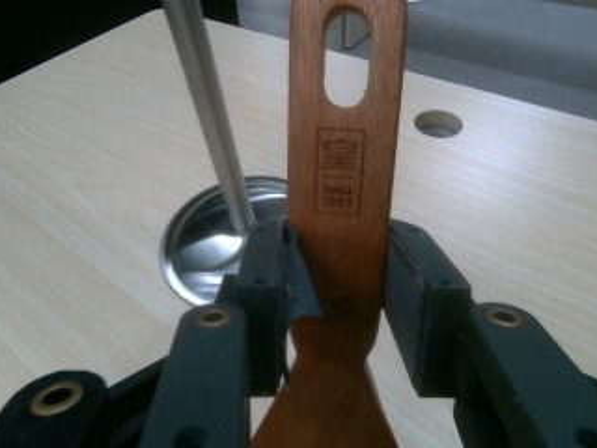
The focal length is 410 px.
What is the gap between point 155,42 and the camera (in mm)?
589

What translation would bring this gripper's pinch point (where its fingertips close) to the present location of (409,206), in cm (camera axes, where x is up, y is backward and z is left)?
(2.2, -23.9, -8.8)

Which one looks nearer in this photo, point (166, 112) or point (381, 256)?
point (381, 256)

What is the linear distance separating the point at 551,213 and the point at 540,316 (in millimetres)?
100

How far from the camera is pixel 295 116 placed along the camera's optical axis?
9.2 cm

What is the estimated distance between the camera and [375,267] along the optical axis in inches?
3.87

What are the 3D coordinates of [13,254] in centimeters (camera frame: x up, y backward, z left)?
(-2.7, -34.8, 24.7)

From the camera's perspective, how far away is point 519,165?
373 millimetres

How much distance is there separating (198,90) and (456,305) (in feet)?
0.680

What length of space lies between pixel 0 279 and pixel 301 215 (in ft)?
1.132

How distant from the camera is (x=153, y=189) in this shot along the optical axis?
0.389 meters

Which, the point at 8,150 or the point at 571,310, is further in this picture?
the point at 8,150

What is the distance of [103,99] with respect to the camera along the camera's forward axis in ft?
1.631

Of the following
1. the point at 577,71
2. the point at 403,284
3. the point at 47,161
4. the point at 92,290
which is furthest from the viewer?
the point at 577,71

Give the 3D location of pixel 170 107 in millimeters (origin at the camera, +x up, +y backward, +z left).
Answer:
(138, -477, 151)

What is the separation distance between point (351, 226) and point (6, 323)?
0.324m

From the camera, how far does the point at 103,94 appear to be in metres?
0.506

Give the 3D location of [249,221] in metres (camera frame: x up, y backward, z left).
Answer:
(0.002, -0.322, 0.039)

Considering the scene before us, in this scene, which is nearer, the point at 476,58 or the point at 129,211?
the point at 129,211

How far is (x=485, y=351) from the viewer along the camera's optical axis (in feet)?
0.211

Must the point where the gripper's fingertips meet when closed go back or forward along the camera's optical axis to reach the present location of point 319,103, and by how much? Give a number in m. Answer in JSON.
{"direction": "back", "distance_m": 0.022}

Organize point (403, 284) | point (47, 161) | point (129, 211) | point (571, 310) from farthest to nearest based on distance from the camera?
point (47, 161) → point (129, 211) → point (571, 310) → point (403, 284)

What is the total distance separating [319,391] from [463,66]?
1.849 m

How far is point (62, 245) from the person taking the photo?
351mm

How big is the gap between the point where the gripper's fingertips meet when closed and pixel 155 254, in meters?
0.259

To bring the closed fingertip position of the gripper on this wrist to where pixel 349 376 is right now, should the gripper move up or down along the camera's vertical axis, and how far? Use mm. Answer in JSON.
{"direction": "down", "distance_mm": 32}

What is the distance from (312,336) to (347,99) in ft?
1.308
